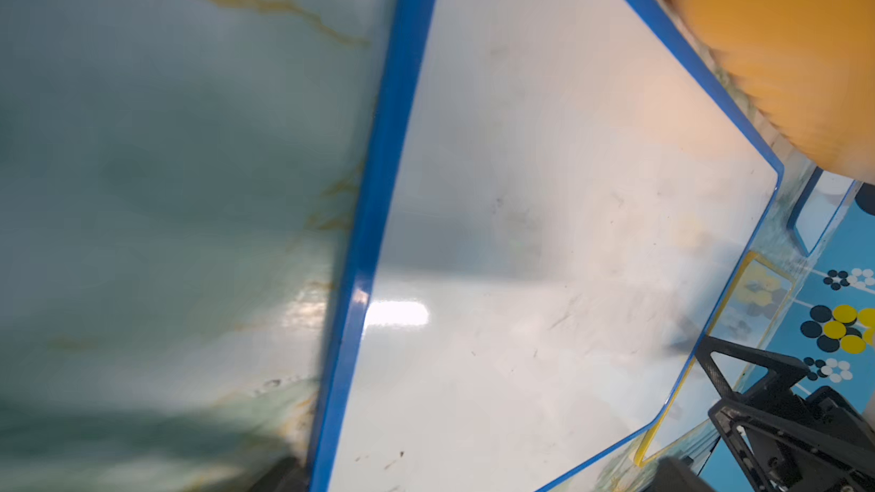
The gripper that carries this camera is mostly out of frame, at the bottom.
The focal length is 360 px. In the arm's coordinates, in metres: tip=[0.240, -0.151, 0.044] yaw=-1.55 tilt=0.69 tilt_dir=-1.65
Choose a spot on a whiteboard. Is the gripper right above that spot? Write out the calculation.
Whiteboard: at (568, 190)
Where the gripper would land: (405, 402)
Error right in the picture ≈ 0.066 m
Error up in the picture ≈ 0.055 m
Picture right, in the arm's axes = (cos(yaw), sin(yaw)) = (cos(-1.55), sin(-1.55)) = (0.021, -1.000)
Picture up, in the arm's axes = (-sin(yaw), cos(yaw)) = (1.000, 0.021)
Move = error right × picture right + error up × picture up = 0.066 × (0.021, -1.000) + 0.055 × (1.000, 0.021) = (0.056, -0.065) m
Goal = tip + move = (0.240, -0.151) + (0.056, -0.065) = (0.296, -0.216) m
Length of the move = √(0.056² + (-0.065)²) = 0.086 m
Lined up (within 0.02 m)? 0.086 ≥ 0.02, so no
